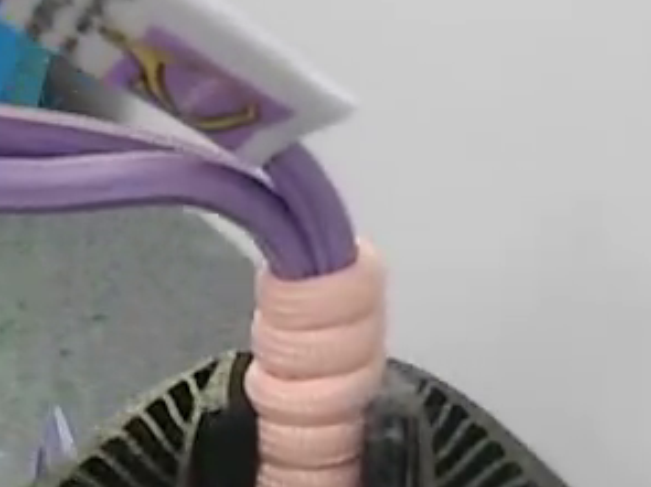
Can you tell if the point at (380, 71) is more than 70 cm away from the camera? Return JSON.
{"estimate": false}
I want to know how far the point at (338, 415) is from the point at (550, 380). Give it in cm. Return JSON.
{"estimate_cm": 38.1}
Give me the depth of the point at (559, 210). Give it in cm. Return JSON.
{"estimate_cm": 43.4}
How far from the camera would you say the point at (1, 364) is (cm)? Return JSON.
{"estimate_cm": 45.2}
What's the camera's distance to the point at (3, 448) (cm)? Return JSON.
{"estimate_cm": 42.0}
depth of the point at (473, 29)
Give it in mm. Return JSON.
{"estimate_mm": 418}
